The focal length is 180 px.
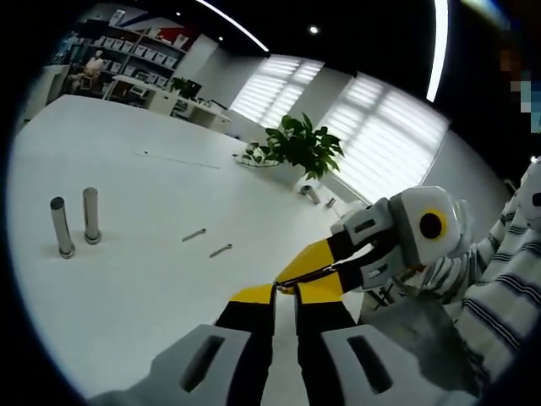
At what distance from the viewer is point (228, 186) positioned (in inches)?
19.05

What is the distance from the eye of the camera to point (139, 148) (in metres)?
0.336

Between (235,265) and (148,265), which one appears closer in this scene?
(148,265)

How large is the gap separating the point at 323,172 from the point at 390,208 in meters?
0.774

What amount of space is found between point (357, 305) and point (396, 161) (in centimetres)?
228.2

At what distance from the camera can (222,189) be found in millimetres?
445

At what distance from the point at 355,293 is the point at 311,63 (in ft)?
12.401

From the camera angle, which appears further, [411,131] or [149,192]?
[411,131]

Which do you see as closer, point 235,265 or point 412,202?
point 412,202

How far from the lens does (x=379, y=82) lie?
200.8 cm

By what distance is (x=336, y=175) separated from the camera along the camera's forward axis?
2399mm

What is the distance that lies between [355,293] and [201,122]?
3.693 meters

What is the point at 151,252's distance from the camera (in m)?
0.176

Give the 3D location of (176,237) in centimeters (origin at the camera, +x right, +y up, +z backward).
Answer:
(-15.3, -4.4, -22.5)

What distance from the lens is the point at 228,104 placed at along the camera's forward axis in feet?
12.048

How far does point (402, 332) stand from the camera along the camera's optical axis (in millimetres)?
196

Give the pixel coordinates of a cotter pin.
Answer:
[280, 287]

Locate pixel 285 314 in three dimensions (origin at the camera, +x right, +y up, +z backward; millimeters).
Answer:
(5, -155, -225)
